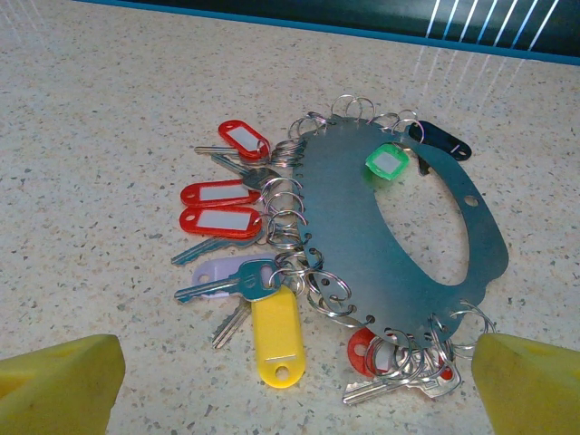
If you extend the line from the green tag at [387, 162] through the red-tagged key at [216, 194] beyond the red-tagged key at [216, 194], does it keep heading left or right horizontally?
left

Copying the photo's arrangement of the green tag at [387, 162] and the red-tagged key at [216, 194] onto a shelf, which side would the red-tagged key at [216, 194] occupy, right or left?
left

